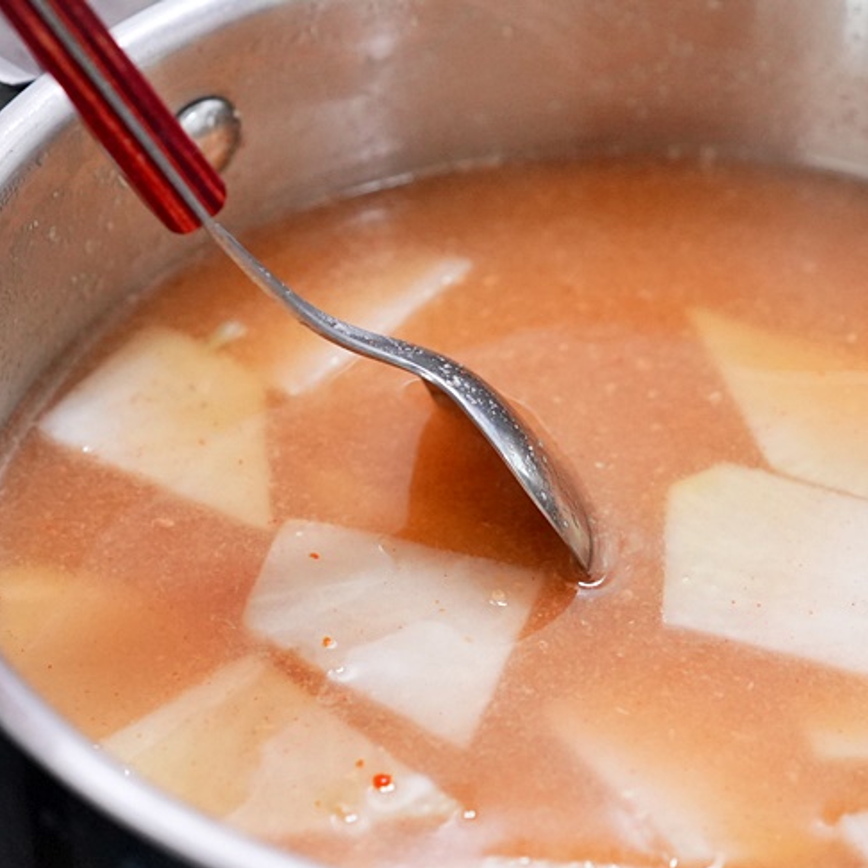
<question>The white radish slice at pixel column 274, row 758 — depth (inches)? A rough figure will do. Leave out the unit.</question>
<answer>13</answer>
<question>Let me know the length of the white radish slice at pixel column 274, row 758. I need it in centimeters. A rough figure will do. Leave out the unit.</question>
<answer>4</answer>
